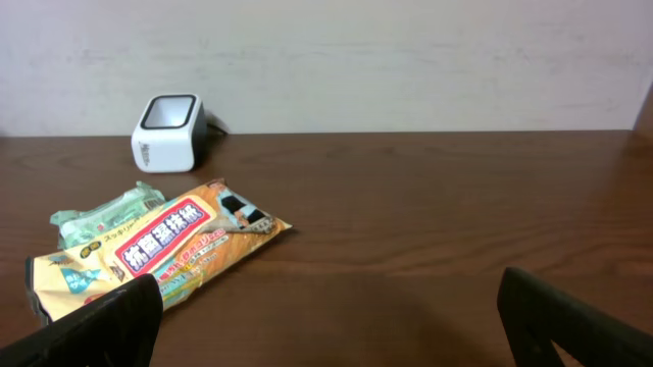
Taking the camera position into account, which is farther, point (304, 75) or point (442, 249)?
point (304, 75)

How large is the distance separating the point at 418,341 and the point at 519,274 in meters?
0.197

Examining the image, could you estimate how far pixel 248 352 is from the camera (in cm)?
25.2

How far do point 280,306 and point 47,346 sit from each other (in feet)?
0.787

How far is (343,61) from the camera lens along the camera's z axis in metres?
0.550

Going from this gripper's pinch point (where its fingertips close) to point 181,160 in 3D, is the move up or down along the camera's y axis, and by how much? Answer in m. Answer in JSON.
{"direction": "up", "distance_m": 0.067}

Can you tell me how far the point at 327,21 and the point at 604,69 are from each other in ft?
1.537

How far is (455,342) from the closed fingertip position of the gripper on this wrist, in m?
0.208

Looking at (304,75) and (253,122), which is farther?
(253,122)

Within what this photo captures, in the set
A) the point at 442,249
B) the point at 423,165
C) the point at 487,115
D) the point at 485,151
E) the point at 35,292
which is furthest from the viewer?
the point at 487,115

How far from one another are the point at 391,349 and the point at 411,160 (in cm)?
31.7

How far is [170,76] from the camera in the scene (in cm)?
56.8

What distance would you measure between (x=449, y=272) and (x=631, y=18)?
0.529 meters

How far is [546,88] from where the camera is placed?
1.847 ft

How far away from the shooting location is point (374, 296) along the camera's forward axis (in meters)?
0.294

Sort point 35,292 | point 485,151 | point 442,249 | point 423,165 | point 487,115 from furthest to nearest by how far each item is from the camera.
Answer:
point 487,115 → point 485,151 → point 423,165 → point 442,249 → point 35,292

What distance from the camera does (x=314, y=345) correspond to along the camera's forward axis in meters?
0.255

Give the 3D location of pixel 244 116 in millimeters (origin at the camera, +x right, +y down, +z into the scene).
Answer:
(-144, -119, 601)

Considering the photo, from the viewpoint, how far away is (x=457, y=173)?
473mm

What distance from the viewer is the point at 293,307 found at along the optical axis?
287 millimetres

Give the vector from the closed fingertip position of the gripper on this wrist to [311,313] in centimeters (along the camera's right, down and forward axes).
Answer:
(-1.0, 7.6, 18.5)

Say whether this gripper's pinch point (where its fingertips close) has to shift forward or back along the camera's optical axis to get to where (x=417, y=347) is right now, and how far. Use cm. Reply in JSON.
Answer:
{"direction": "forward", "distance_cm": 15.6}

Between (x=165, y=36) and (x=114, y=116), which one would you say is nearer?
(x=165, y=36)

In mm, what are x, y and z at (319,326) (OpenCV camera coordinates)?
(-3, 118, 269)

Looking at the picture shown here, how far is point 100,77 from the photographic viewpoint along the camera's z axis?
0.572m

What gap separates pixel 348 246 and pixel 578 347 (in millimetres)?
286

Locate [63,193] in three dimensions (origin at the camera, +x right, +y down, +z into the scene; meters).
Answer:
(-0.362, 0.015, 0.457)
